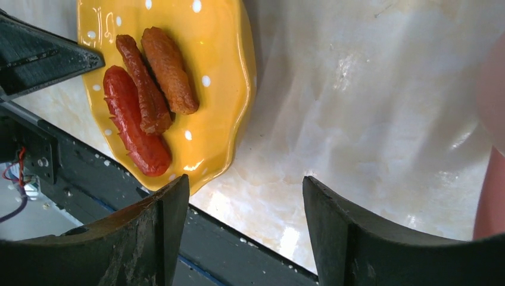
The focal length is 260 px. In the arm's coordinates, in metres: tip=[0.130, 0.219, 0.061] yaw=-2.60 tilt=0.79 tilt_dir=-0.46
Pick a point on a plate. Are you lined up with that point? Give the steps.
Plate: pixel (205, 24)
Going straight down, the gripper lands at: (280, 158)
Error right in the picture ≈ -0.041 m
Error up in the picture ≈ 0.091 m
Picture right, in the arm's axes = (cos(yaw), sin(yaw)) = (cos(-2.60), sin(-2.60)) = (-0.857, -0.516)
Picture up, in the arm's axes = (-sin(yaw), cos(yaw)) = (0.516, -0.857)
Move = error right × picture right + error up × picture up = -0.041 × (-0.857, -0.516) + 0.091 × (0.516, -0.857) = (0.082, -0.057) m
Goal = tip + move = (0.130, 0.219) + (0.082, -0.057) = (0.212, 0.162) m
Distance to move = √(0.082² + (-0.057)²) = 0.100 m
Lined up (within 0.02 m)? 0.100 ≥ 0.02, so no
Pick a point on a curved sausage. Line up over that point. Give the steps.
Curved sausage: pixel (149, 155)
Going straight down, the gripper lands at: (280, 158)
Error right in the picture ≈ -0.096 m
Error up in the picture ≈ -0.002 m
Picture right, in the arm's axes = (cos(yaw), sin(yaw)) = (cos(-2.60), sin(-2.60)) = (-0.857, -0.516)
Picture up, in the arm's axes = (-sin(yaw), cos(yaw)) = (0.516, -0.857)
Move = error right × picture right + error up × picture up = -0.096 × (-0.857, -0.516) + (-0.002) × (0.516, -0.857) = (0.081, 0.051) m
Goal = tip + move = (0.130, 0.219) + (0.081, 0.051) = (0.211, 0.270) m
Distance to move = √(0.081² + 0.051²) = 0.096 m
Already lined up (within 0.02 m)? 0.096 ≥ 0.02, so no
